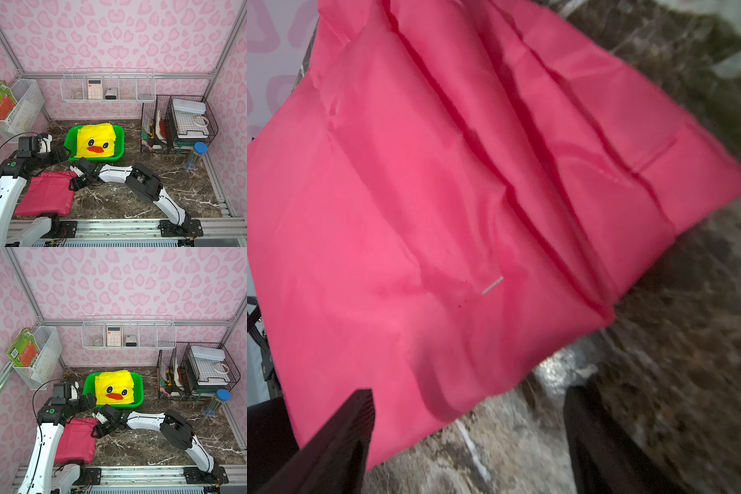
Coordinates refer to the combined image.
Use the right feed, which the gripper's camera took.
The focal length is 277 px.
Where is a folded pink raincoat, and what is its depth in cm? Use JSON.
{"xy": [434, 192], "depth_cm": 10.5}
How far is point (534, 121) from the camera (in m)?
0.100
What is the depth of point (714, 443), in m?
0.080
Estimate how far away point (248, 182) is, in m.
0.222
